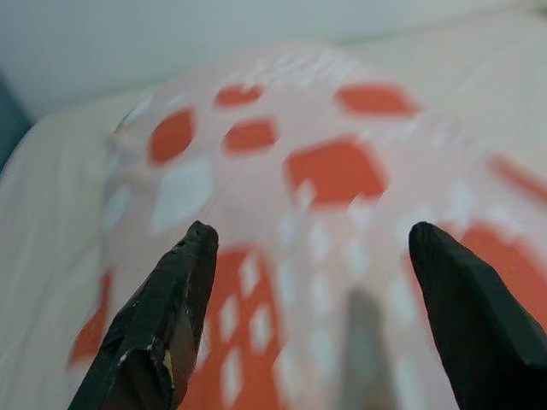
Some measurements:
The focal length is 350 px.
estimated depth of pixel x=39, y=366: 0.321 m.
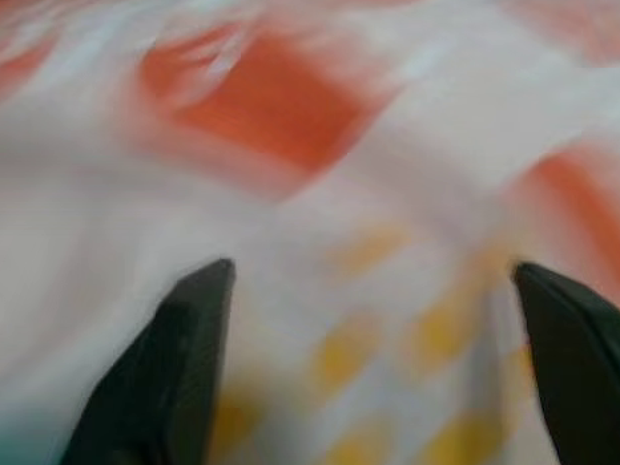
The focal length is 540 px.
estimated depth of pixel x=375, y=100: 0.145 m.
